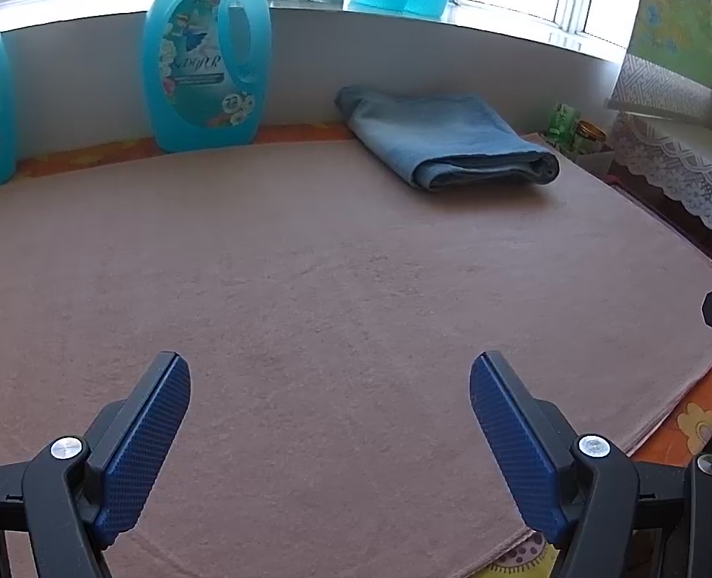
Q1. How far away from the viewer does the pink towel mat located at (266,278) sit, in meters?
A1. It's about 0.351 meters away.

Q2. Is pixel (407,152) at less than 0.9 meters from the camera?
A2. yes

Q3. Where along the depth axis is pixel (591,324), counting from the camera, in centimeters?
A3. Roughly 36.6 centimeters.

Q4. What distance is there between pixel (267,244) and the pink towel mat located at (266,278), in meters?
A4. roughly 0.047 meters

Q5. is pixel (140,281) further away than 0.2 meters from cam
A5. yes

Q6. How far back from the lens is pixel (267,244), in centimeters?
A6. The depth is 38.5 centimeters.

